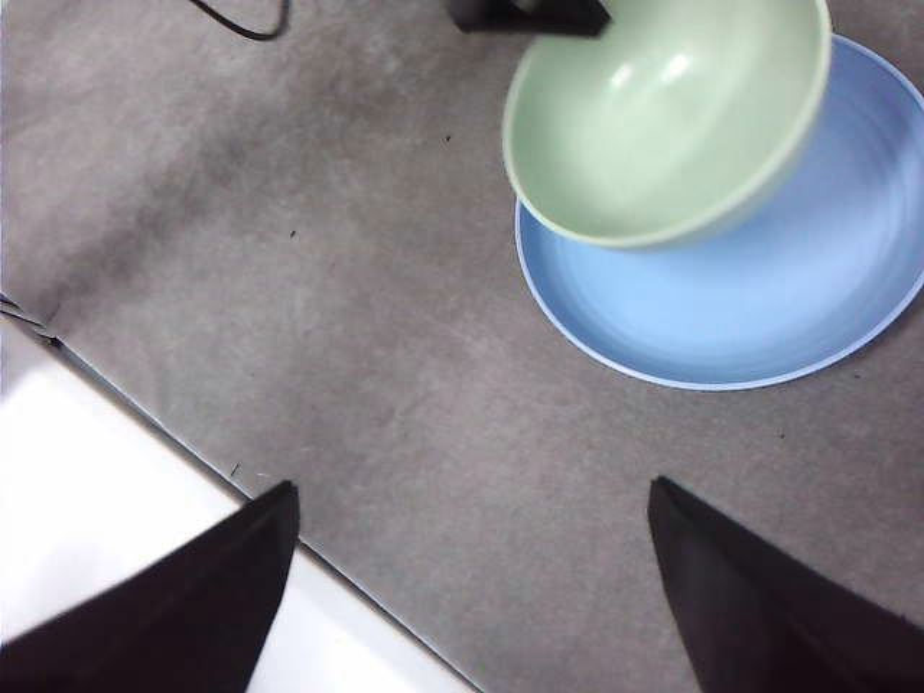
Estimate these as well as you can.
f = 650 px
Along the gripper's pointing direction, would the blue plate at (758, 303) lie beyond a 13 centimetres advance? yes
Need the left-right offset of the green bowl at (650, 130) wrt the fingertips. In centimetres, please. right by 8.8 centimetres
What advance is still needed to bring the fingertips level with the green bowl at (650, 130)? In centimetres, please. about 23.7 centimetres
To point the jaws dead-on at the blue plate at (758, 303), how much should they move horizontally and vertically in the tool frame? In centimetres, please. right by 14.0 centimetres, then down by 2.6 centimetres
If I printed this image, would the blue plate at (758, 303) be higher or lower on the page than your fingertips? higher
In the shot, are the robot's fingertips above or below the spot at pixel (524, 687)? above
